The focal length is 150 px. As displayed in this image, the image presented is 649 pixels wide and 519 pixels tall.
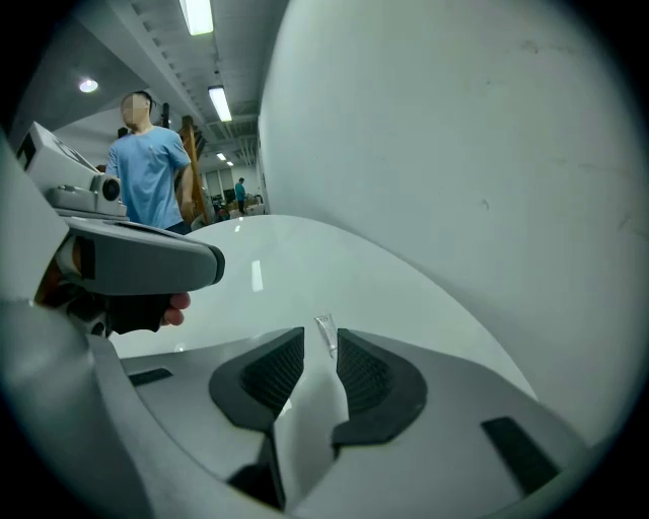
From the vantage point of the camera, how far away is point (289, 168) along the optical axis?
90.2cm

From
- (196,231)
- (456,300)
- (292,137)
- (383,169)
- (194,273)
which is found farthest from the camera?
(292,137)

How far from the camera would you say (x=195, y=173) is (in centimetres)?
196.0

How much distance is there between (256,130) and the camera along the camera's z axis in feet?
9.842

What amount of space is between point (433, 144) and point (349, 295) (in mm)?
258

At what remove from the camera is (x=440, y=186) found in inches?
7.08

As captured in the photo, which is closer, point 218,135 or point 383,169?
point 383,169

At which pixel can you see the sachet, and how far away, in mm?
[326, 329], 175 mm

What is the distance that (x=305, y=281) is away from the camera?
0.255 meters

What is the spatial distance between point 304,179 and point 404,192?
1.850ft

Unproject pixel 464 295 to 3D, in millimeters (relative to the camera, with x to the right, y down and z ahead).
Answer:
(214, 57, 180)

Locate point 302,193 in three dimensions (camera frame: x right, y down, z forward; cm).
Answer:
(-10.7, -34.0, 76.6)

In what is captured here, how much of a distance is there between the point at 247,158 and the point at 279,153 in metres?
4.252

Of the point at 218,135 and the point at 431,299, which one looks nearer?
the point at 431,299

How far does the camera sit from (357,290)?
0.228m

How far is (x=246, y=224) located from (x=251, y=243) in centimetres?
22.8

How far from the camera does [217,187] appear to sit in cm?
427.2

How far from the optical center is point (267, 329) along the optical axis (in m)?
0.177
